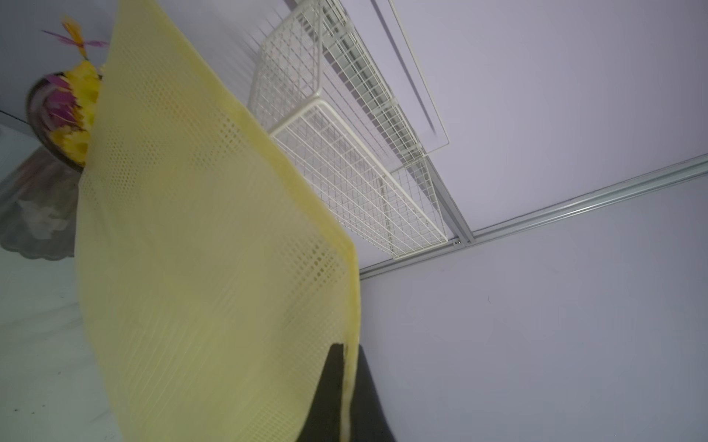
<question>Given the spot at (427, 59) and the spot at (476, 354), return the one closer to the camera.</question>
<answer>The spot at (427, 59)</answer>
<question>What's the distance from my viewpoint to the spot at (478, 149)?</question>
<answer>18.3 in</answer>
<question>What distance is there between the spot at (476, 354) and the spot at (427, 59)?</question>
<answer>26.4 in</answer>
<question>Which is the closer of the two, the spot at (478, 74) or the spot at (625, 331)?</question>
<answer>The spot at (478, 74)</answer>
